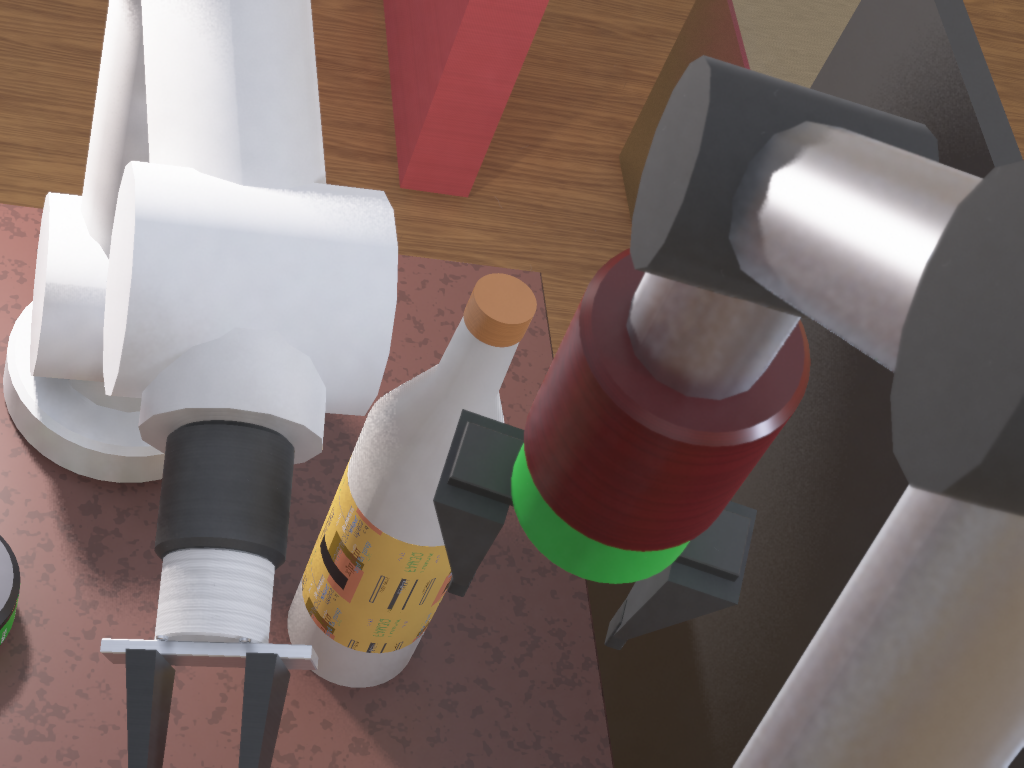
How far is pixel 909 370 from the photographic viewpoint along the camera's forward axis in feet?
1.064

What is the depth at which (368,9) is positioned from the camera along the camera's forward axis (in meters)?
2.480

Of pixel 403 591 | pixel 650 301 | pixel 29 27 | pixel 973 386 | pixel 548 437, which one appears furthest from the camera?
pixel 29 27

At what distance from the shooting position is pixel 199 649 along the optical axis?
742 millimetres

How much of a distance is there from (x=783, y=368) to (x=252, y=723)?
0.977 ft

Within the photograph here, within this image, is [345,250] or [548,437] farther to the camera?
[345,250]

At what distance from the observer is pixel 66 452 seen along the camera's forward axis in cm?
103.9

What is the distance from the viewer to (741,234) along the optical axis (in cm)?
44.4

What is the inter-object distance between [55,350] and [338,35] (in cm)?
151.7

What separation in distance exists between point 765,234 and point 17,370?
708mm

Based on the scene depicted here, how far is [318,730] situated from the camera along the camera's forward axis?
100.1 cm

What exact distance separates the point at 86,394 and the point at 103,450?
37 millimetres

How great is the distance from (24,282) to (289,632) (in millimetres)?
288

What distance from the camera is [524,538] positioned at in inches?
44.27

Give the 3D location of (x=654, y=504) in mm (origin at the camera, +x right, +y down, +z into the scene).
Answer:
(44, 37, 554)

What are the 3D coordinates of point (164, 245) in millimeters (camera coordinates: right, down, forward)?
(-144, -57, 751)

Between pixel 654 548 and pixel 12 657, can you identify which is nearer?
pixel 654 548

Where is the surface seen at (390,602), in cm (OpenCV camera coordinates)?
(-6.4, 11.5, 95.4)

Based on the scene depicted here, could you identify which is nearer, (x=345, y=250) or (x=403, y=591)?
(x=345, y=250)

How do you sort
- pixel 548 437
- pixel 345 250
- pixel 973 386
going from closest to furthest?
1. pixel 973 386
2. pixel 548 437
3. pixel 345 250

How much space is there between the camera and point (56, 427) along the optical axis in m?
1.031

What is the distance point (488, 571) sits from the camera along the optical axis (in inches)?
43.35

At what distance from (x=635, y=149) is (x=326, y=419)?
132.4 cm
